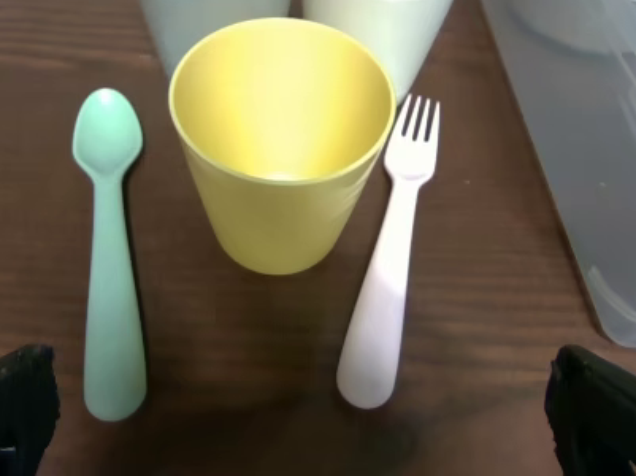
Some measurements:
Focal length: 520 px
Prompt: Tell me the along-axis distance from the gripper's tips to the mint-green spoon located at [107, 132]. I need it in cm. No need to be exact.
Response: 17

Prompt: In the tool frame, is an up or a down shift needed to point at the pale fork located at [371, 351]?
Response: down

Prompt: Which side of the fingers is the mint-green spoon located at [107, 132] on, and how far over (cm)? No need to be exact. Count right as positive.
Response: -9

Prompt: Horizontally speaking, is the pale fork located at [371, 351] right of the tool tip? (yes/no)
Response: yes

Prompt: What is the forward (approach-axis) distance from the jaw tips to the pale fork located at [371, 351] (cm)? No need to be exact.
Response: 8

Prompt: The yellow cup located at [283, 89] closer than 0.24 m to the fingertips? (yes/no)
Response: yes

